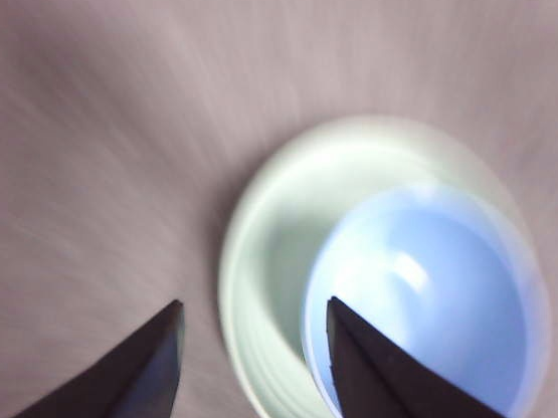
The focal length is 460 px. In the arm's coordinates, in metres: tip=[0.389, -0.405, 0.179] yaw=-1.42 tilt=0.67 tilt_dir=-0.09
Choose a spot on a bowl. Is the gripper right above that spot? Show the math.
Bowl: at (420, 302)
Going straight down, the gripper lands at: (212, 325)
Offset right in the image ≈ 0.132 m
Offset up in the image ≈ 0.013 m
Image right, in the arm's axes = (cos(yaw), sin(yaw)) = (cos(-1.42), sin(-1.42)) = (0.150, -0.989)
Image up, in the arm's axes = (-sin(yaw), cos(yaw)) = (0.989, 0.150)
Move = offset right × image right + offset up × image up = 0.132 × (0.150, -0.989) + 0.013 × (0.989, 0.150) = (0.033, -0.129) m
Target = tip + move = (0.389, -0.405) + (0.033, -0.129) = (0.422, -0.534) m
Distance to move = √(0.033² + (-0.129)²) = 0.133 m
Lined up (within 0.02 m)? 0.133 ≥ 0.02, so no
